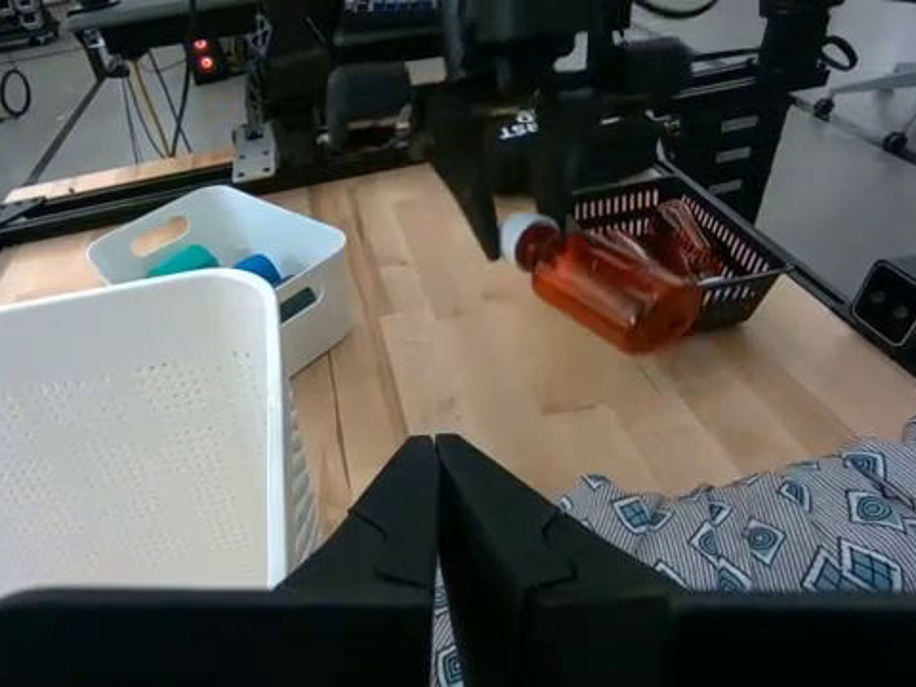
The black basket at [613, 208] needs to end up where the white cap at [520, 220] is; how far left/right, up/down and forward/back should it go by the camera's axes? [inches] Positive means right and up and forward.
[-5.1, -2.1, -8.4]
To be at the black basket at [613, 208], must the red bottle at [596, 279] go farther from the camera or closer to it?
farther
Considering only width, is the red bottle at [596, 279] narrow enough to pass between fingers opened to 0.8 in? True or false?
False
